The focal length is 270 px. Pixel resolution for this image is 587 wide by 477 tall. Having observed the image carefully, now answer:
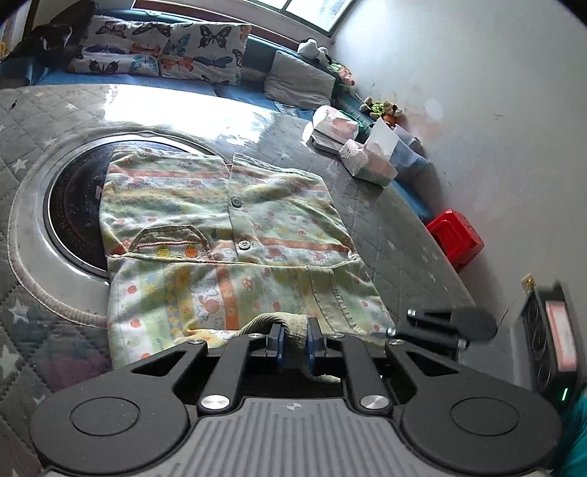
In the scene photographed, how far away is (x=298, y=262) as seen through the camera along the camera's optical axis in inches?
12.20

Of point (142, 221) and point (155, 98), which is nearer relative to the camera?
point (142, 221)

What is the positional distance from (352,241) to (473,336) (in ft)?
0.738

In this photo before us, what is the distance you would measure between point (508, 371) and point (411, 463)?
183mm

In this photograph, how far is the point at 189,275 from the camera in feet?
0.717

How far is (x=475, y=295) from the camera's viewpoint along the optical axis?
1560 millimetres

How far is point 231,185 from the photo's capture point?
0.343 m

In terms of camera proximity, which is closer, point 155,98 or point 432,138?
point 155,98

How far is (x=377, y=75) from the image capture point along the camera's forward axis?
199.8cm

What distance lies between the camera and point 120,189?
0.250 metres

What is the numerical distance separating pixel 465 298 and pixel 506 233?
4.334 ft

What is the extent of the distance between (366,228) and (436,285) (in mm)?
177

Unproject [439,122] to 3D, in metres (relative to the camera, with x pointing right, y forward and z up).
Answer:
(1.073, 1.643, 1.009)

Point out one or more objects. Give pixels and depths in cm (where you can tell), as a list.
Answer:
- patterned shirt [228,235]: 28.9 cm
- quilted table [396,239]: 49.2 cm
- ribbed green hem [289,321]

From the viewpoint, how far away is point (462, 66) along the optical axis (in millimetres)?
1375

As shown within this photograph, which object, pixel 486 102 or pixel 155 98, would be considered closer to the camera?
pixel 155 98

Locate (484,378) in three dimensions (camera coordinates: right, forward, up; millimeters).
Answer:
(56, 60, -36)

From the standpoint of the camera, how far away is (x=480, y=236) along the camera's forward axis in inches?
59.40
